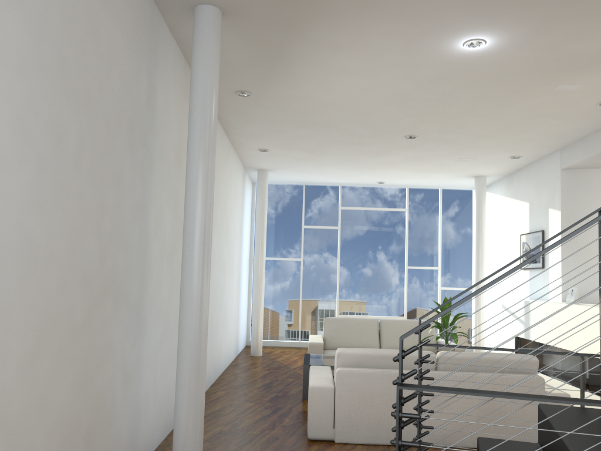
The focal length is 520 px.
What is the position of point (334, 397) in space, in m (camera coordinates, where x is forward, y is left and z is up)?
(3.21, -0.21, -0.98)

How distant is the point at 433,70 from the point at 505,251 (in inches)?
156

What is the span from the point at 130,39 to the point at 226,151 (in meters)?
2.89

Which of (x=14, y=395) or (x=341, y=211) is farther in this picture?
(x=341, y=211)

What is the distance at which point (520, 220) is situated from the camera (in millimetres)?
6301

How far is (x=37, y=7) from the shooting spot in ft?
5.10

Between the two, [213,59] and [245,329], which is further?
[245,329]

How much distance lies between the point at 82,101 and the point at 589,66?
3.06m

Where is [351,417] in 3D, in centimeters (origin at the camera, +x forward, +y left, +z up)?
(318, -31, -109)

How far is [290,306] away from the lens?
25.3ft

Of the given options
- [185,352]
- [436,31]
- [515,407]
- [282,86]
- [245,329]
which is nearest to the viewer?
[185,352]

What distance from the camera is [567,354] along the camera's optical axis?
2178 mm

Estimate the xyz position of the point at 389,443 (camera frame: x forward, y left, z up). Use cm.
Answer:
(317, -54, -124)

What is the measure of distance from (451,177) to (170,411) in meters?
4.97

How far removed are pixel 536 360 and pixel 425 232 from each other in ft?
15.2

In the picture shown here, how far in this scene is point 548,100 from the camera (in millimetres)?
3942

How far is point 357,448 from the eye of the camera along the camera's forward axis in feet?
10.2

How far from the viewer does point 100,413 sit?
2.14m

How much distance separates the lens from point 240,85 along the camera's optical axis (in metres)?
3.84

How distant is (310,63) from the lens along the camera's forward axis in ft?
11.2

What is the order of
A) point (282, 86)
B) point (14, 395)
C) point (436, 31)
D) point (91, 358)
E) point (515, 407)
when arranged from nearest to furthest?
point (14, 395)
point (91, 358)
point (436, 31)
point (515, 407)
point (282, 86)

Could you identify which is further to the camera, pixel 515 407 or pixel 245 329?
pixel 245 329

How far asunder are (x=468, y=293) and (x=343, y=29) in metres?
5.64
